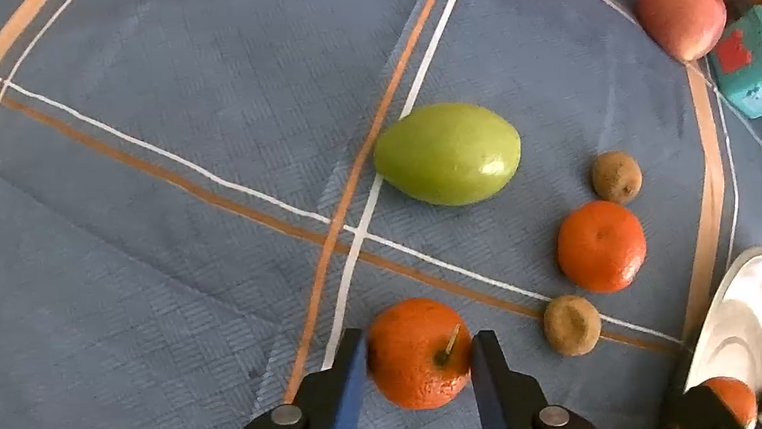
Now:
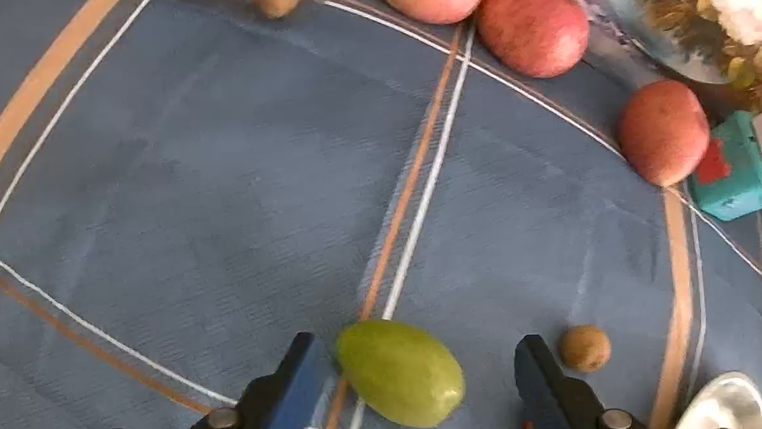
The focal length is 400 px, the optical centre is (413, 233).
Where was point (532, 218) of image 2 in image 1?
[553, 50]
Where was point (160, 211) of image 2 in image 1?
[188, 21]
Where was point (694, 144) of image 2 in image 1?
[711, 14]
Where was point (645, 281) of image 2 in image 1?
[674, 135]
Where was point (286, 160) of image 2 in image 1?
out of view
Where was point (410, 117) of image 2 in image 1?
out of view
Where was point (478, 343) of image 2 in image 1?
hidden
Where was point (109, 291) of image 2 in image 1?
[127, 89]
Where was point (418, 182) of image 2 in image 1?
[438, 4]
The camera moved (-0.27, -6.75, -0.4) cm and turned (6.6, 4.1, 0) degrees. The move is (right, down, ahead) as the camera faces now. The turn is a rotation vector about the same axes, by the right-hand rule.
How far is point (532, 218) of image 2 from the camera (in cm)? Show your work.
Match in image 1: (553, 50)
Lens distortion: too large to triangulate
Estimated depth ≈ 20.9 cm
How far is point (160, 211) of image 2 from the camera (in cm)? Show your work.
Match in image 1: (188, 21)
Lens distortion: too large to triangulate
Estimated depth ≈ 14.3 cm
